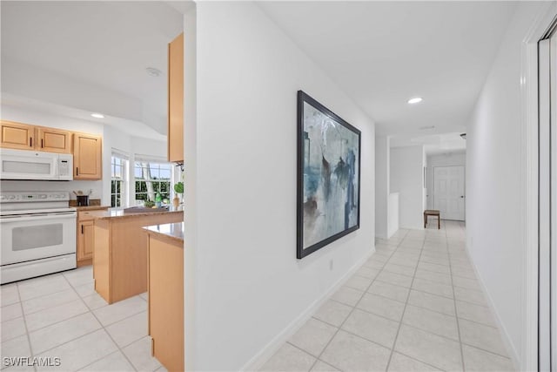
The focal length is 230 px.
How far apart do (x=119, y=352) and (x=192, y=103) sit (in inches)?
74.7

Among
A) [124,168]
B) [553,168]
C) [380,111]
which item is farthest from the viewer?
[124,168]

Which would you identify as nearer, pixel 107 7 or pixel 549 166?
pixel 549 166

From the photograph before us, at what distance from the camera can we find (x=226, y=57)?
1310mm

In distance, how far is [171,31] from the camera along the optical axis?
1959 millimetres

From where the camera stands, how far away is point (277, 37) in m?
1.70

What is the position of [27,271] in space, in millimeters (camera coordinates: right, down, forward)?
(-3286, 1116, 2969)

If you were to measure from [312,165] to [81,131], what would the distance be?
3958mm

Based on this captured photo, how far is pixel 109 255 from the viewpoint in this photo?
2408mm

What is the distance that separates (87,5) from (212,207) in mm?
1913

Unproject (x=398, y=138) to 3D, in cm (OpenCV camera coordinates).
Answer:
(295, -116, 559)

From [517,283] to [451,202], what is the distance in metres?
7.84

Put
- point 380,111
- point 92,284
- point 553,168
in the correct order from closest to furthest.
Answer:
point 553,168
point 92,284
point 380,111

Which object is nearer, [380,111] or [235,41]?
[235,41]

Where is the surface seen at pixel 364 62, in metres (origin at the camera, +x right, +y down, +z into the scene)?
(0.82, -1.18, 2.17)

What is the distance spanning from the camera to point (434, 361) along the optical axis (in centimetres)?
161

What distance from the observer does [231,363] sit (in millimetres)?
1361

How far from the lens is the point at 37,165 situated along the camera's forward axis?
3207 millimetres

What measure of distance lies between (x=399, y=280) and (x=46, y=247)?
480 centimetres

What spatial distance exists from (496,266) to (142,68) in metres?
4.20

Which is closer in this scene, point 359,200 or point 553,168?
point 553,168

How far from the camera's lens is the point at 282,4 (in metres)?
1.49

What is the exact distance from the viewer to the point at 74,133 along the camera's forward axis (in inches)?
142
